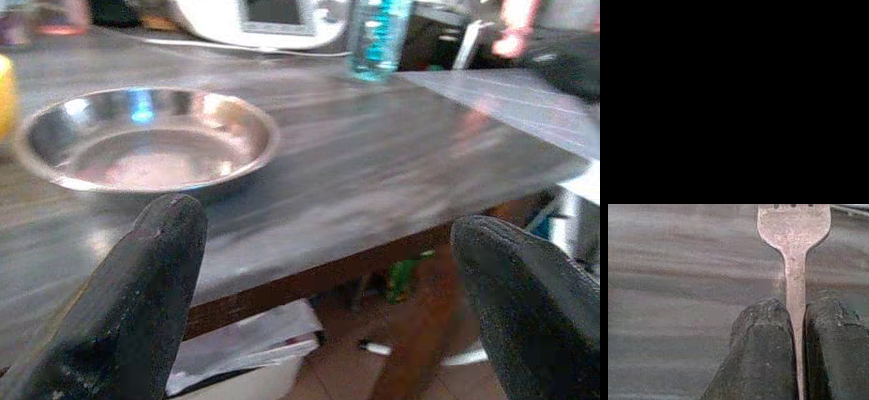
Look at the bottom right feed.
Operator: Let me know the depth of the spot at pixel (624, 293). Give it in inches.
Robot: The spot at pixel (624, 293) sits about 11.4 in away.
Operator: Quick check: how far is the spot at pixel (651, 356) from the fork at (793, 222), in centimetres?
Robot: Roughly 14.5 cm in a straight line.
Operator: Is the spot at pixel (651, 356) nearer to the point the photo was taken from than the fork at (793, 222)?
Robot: no
